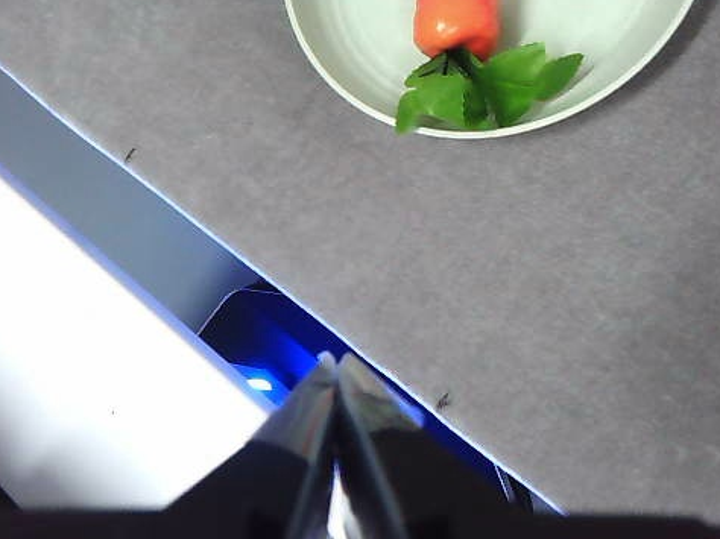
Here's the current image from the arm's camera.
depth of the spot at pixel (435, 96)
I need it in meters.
The camera is 0.291 m from the spot at pixel (435, 96).
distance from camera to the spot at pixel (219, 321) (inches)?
Approximately 40.3 in.
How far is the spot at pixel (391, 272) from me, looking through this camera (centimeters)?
Roughly 33.9 cm.
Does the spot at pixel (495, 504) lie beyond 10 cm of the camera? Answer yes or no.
No.
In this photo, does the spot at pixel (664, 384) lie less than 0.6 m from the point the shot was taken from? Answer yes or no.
Yes.
